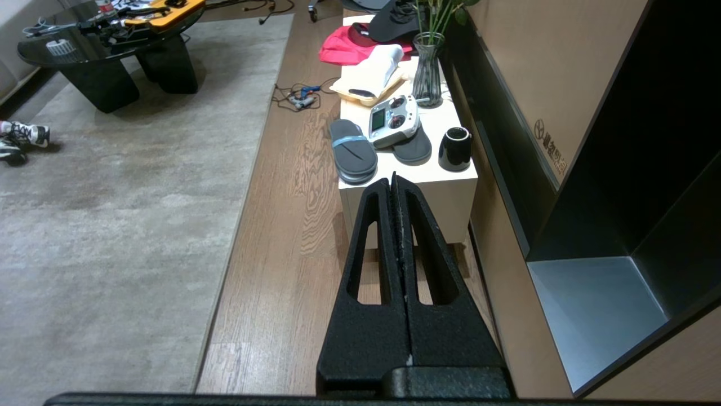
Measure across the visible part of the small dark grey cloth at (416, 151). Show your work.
Real span ≈ 8.1 cm
Opposite edges: (407, 139), (424, 161)
Apparent span = √((424 − 407)² + (161 − 139)²) = 28 px
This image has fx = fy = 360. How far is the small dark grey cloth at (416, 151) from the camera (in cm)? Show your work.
Depth = focal length × real span ÷ apparent span = 360 × 8.1 ÷ 28 = 104.1 cm
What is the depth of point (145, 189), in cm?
163.0
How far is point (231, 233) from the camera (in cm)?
142.5
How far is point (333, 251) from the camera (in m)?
1.336
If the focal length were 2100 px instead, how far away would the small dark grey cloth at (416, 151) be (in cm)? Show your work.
Depth = focal length × real span ÷ apparent span = 2100 × 8.1 ÷ 28 = 607.5 cm
